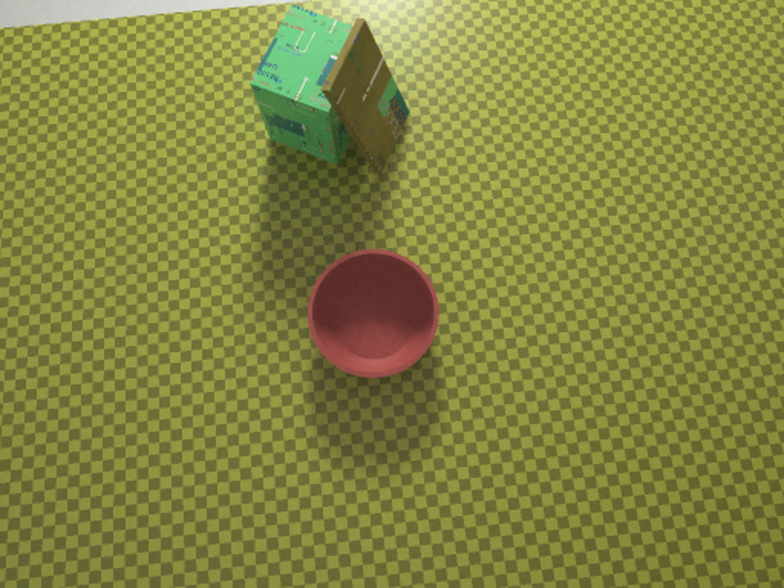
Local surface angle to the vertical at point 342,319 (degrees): 88 deg
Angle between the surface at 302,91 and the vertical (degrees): 90 deg
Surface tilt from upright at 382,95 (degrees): 21 deg
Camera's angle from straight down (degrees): 15 deg
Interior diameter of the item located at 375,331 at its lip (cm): 8.9 centimeters
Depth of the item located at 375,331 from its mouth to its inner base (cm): 2.8 centimeters
